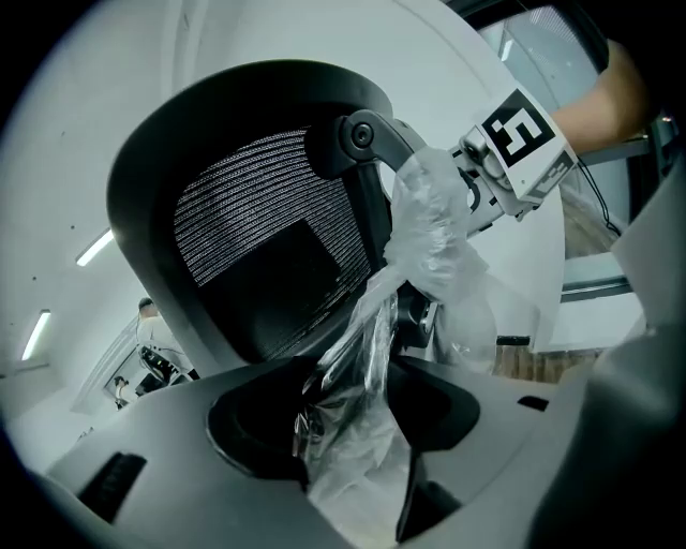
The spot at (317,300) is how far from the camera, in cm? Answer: 83 cm, roughly.
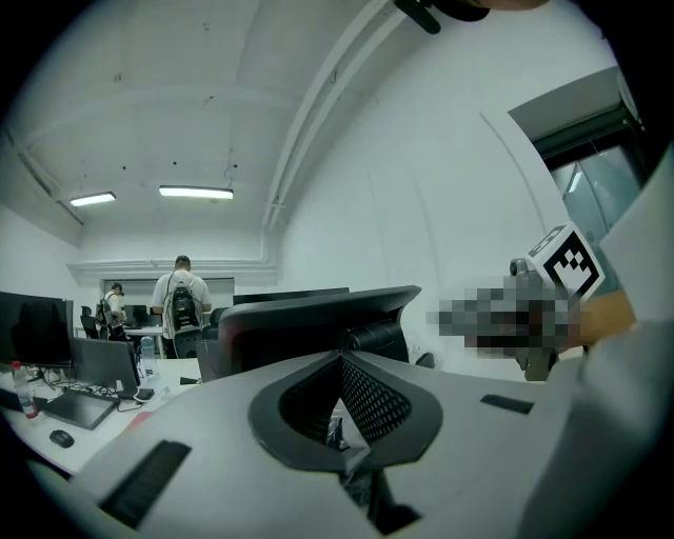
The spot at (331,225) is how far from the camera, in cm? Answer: 158 cm, roughly.
